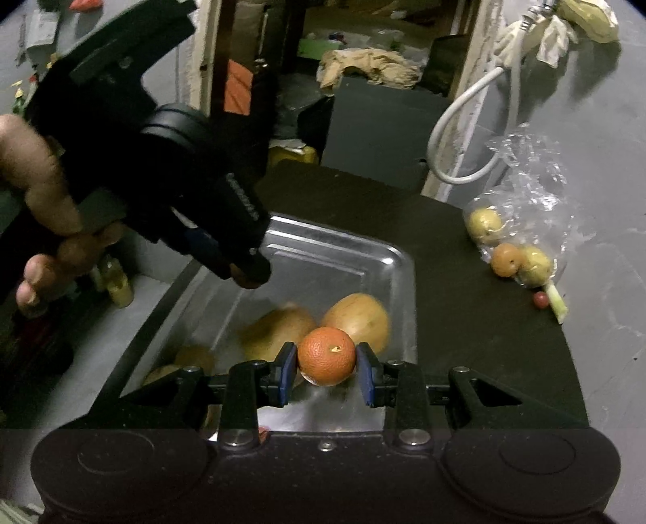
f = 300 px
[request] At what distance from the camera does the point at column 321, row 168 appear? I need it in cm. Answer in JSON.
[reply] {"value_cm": 52.2}
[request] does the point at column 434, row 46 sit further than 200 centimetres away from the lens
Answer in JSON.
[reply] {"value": false}
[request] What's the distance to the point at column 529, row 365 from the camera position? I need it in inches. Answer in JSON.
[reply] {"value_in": 10.9}
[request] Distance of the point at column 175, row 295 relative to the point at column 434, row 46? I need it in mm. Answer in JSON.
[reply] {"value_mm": 1687}
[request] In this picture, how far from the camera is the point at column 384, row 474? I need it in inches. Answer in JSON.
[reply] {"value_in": 1.8}
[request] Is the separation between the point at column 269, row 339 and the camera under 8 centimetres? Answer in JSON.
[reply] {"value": false}
